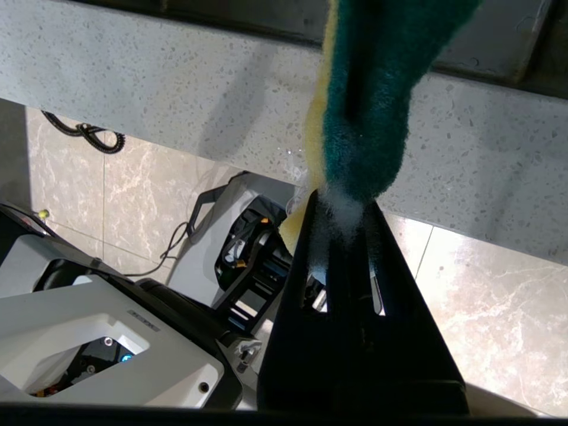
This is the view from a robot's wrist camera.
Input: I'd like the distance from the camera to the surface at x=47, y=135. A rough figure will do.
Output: 160 cm
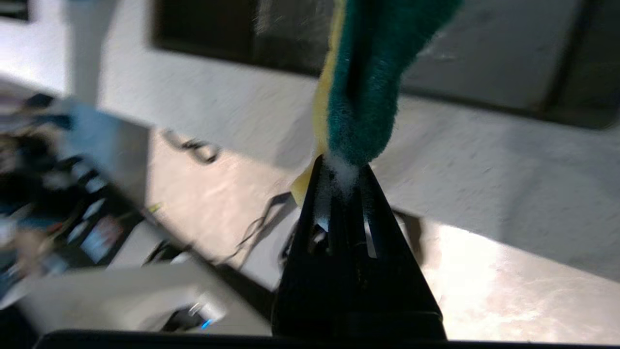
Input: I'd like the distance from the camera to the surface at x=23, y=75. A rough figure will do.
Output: 57 cm
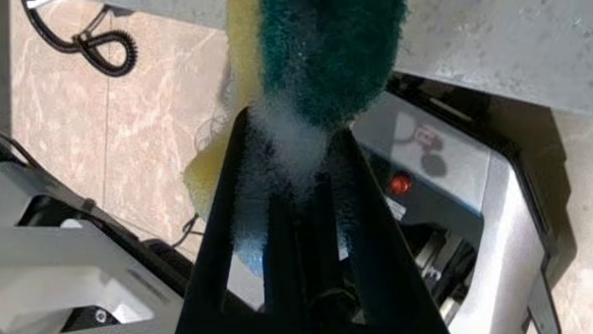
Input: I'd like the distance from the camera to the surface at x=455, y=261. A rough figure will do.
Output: 106 cm
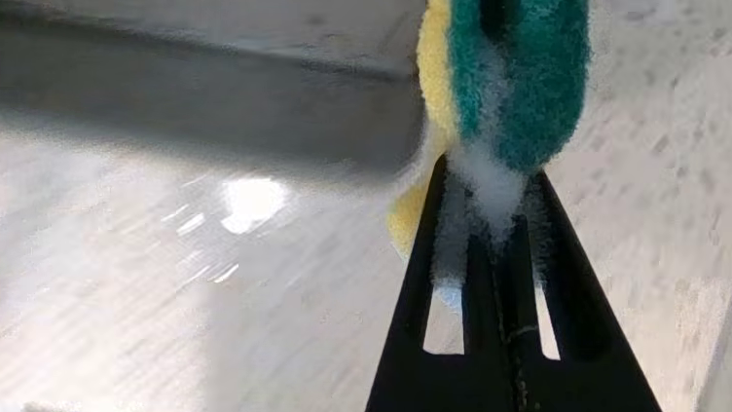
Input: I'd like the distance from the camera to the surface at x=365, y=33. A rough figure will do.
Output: 37 cm
